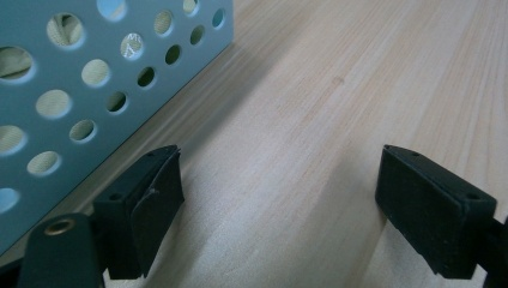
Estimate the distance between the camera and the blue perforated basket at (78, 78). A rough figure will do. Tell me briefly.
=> 8 centimeters from the camera.
